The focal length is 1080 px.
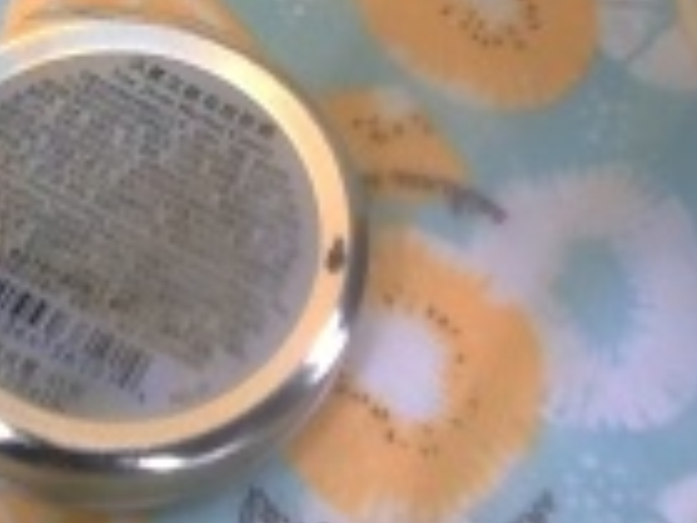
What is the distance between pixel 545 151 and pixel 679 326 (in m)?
0.038

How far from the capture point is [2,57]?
0.148 m

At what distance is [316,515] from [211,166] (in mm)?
52

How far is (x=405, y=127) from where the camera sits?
0.603 feet

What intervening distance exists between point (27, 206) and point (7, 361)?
0.021m

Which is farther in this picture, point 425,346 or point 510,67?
point 510,67

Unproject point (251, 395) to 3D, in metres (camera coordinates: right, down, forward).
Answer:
(-0.012, 0.017, 0.140)

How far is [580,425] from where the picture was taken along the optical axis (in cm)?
17.1

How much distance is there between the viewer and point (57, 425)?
0.440ft

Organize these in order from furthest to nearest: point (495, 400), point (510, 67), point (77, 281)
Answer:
point (510, 67) > point (495, 400) > point (77, 281)

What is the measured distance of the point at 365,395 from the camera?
6.50 inches

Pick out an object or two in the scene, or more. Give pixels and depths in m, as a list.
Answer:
- round gold-rimmed tin (131, 256): 0.143 m

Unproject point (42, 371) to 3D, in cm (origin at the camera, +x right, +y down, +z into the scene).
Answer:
(-3.8, 1.4, 13.6)

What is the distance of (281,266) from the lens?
0.147 m

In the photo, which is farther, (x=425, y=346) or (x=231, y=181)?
(x=425, y=346)

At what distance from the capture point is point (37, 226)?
142 mm

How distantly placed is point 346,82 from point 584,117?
0.145 feet

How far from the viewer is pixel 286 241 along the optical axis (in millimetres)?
148
